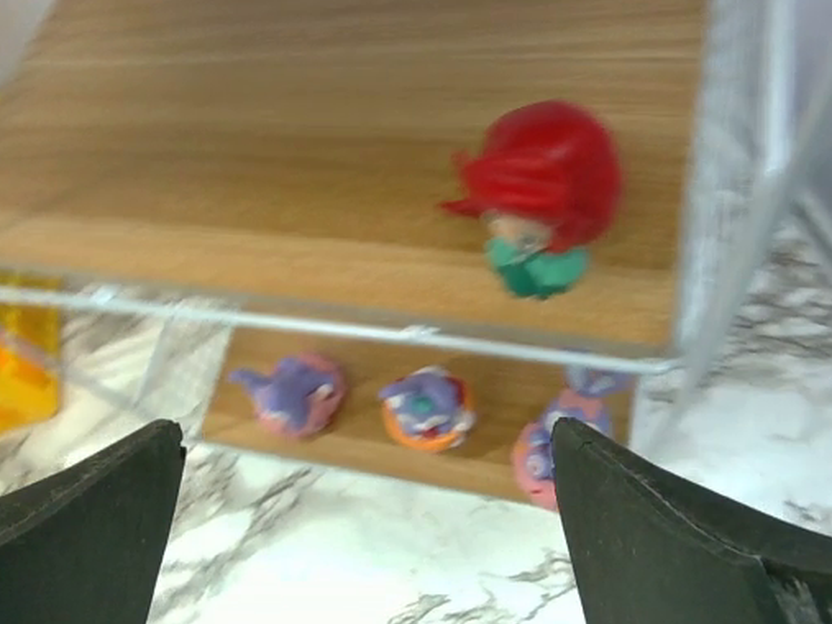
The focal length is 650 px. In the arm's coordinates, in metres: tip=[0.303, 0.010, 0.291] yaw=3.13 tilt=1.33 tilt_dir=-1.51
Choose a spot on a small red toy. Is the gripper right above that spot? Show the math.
Small red toy: pixel (544, 179)
Where the gripper would land: (499, 571)
Offset right in the picture ~ 0.046 m
Offset up in the picture ~ 0.044 m
Picture right, in the arm's axes = (cos(yaw), sin(yaw)) = (cos(3.13), sin(3.13)) = (-1.000, 0.012)
Picture up, in the arm's axes = (-sin(yaw), cos(yaw)) = (-0.012, -1.000)
Move = offset right * picture right + offset up * picture up = 0.046 * (-1.000, 0.012) + 0.044 * (-0.012, -1.000) = (-0.047, -0.043) m
Target = tip + move = (0.303, 0.010) + (-0.047, -0.043) = (0.256, -0.033) m
Length of the move = sqrt((-0.047)**2 + (-0.043)**2) = 0.064 m
Lined up (within 0.02 m)? 0.064 >= 0.02, so no
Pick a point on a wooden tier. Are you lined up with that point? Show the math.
Wooden tier: pixel (219, 122)
Where the gripper would land: (499, 571)
Offset right in the picture ~ -0.066 m
Offset up in the picture ~ 0.134 m
Picture right, in the arm's axes = (cos(yaw), sin(yaw)) = (cos(3.13), sin(3.13)) = (-1.000, 0.012)
Picture up, in the arm's axes = (-sin(yaw), cos(yaw)) = (-0.012, -1.000)
Move = offset right * picture right + offset up * picture up = -0.066 * (-1.000, 0.012) + 0.134 * (-0.012, -1.000) = (0.064, -0.135) m
Target = tip + move = (0.303, 0.010) + (0.064, -0.135) = (0.367, -0.125) m
Length of the move = sqrt(0.064**2 + (-0.135)**2) = 0.149 m
Lined up (within 0.02 m)? 0.149 >= 0.02, so no
